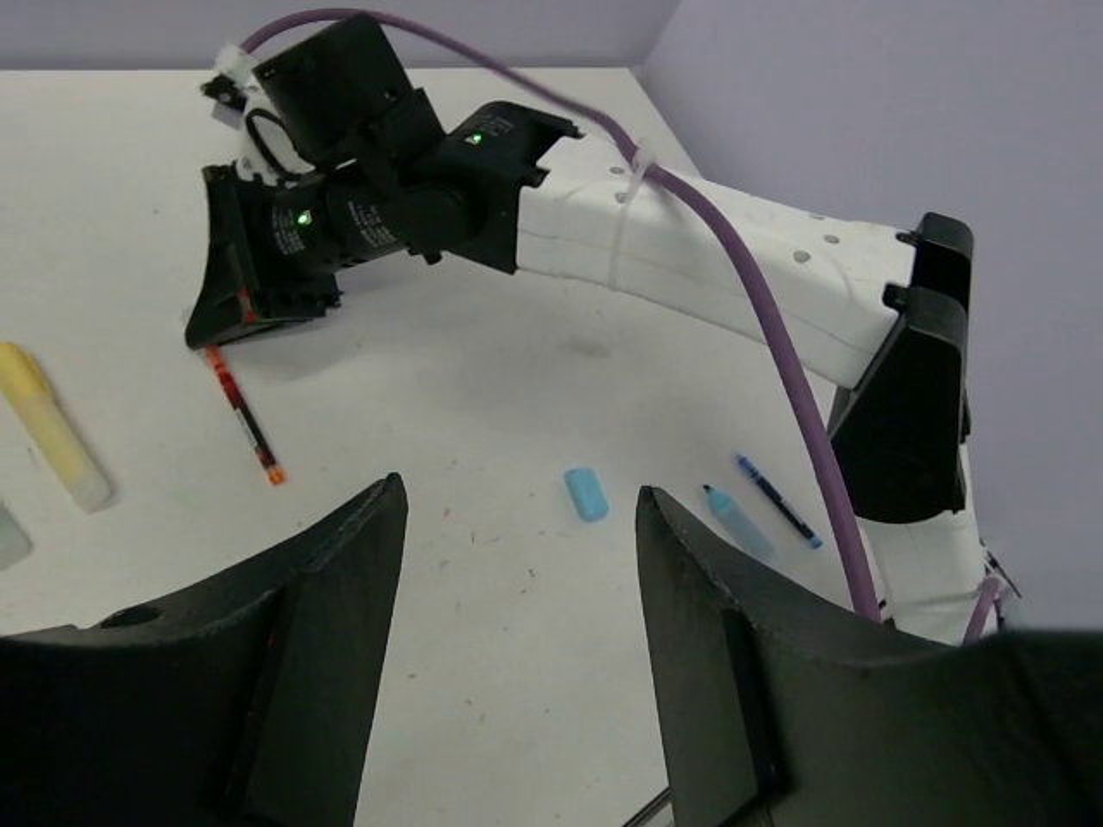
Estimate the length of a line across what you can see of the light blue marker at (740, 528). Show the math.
Physical span ≈ 8.2 cm
Opposite edges: (704, 485), (764, 556)
Span in pixels = √((764 - 704)² + (556 - 485)²) = 93 px
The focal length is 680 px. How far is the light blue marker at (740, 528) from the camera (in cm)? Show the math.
Distance from the camera = focal length · physical span / span in pixels = 680 · 8.2 / 93 = 60.0 cm
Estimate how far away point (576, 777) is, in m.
0.462
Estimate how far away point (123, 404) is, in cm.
44.2
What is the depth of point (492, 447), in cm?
54.5
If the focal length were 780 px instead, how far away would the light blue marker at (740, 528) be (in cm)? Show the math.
Distance from the camera = focal length · physical span / span in pixels = 780 · 8.2 / 93 = 68.8 cm
